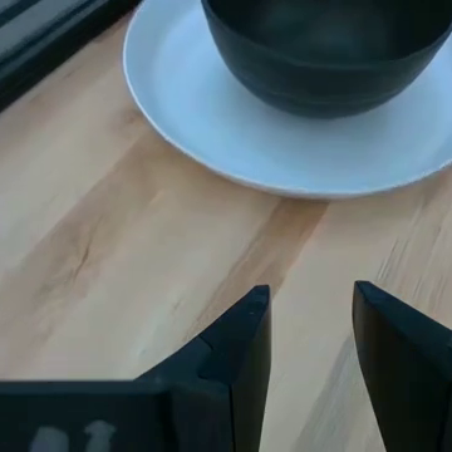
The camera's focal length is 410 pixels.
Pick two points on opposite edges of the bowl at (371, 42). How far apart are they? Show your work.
Physical size: about 11.2 cm
Edge pixels: (222, 59), (432, 59)
Apparent size = 432 - 222 = 210 px
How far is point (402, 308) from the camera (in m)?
0.089
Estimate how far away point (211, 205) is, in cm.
24.1
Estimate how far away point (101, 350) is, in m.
0.198
